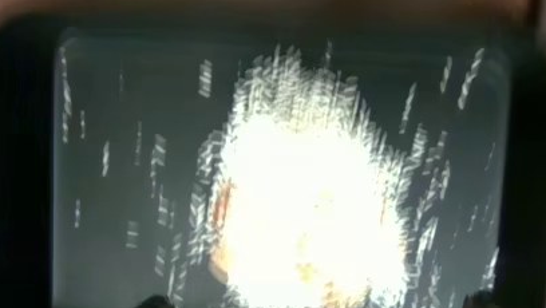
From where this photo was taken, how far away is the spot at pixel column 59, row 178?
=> 250mm
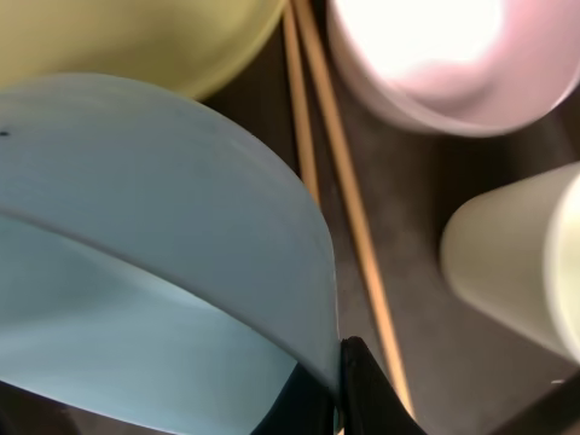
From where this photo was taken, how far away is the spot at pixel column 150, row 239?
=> 63mm
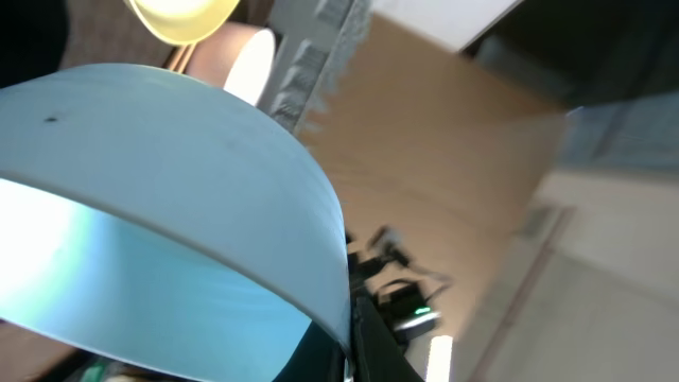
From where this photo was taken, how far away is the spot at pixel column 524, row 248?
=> 1987mm
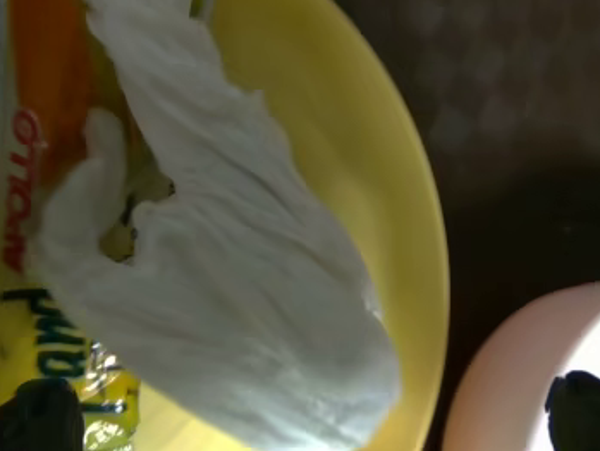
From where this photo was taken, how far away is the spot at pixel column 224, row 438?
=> 141mm
